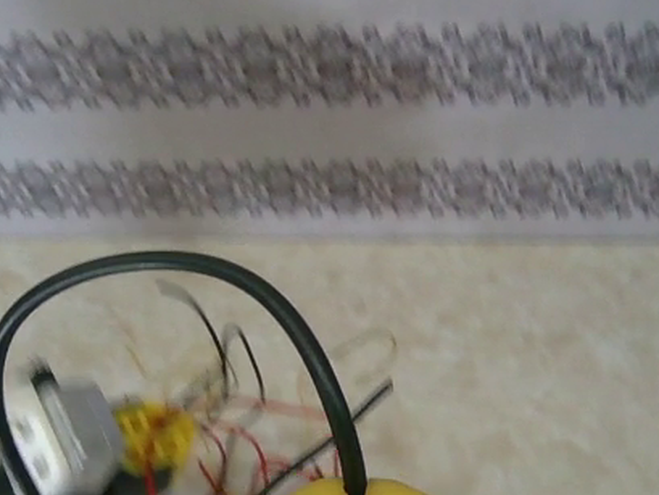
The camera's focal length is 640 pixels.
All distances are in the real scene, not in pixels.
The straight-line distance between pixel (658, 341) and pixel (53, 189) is 58.9 centimeters.
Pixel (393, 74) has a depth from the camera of 50.5 centimeters.
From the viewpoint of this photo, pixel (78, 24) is 49.3 centimeters away.
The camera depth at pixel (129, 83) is 53.0 centimeters.
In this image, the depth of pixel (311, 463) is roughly 51.0 centimeters.
